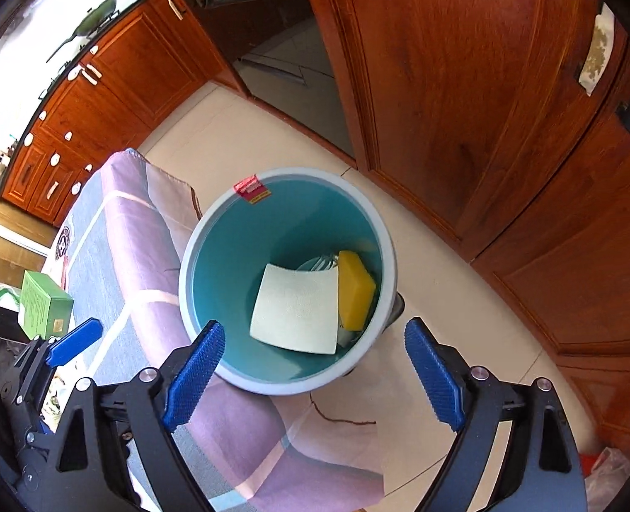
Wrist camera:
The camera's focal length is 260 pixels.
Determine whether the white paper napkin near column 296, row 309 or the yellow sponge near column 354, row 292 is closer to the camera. yellow sponge
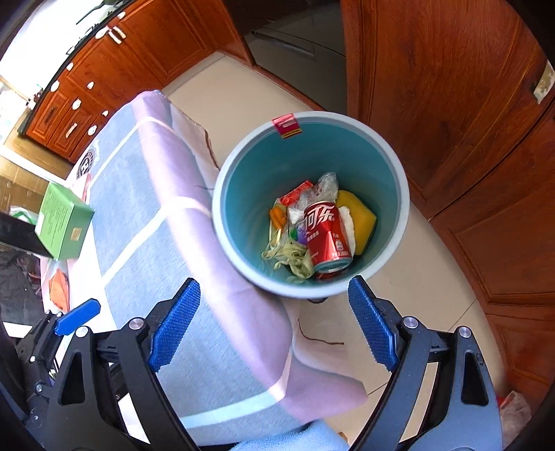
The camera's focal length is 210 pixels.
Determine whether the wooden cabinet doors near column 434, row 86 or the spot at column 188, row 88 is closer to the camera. wooden cabinet doors near column 434, row 86
